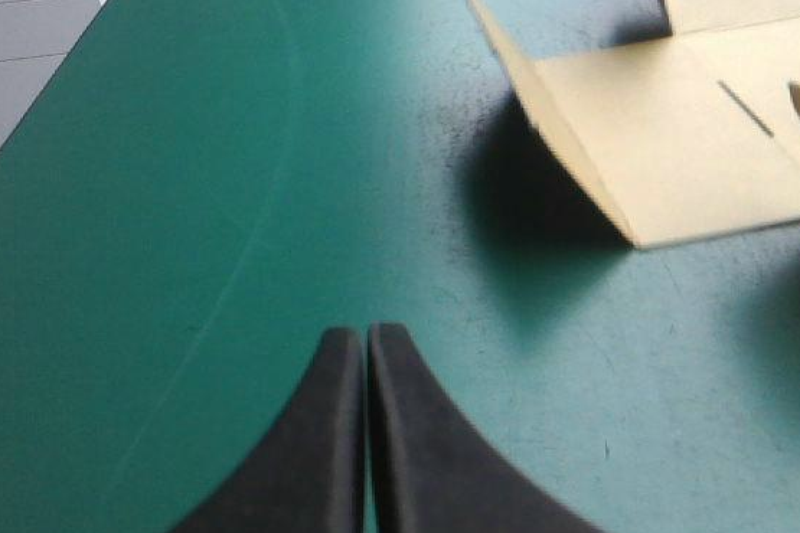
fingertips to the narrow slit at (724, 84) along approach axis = 34.7 centimetres
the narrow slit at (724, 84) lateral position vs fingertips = right: 23.6 centimetres
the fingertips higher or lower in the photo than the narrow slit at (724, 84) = lower
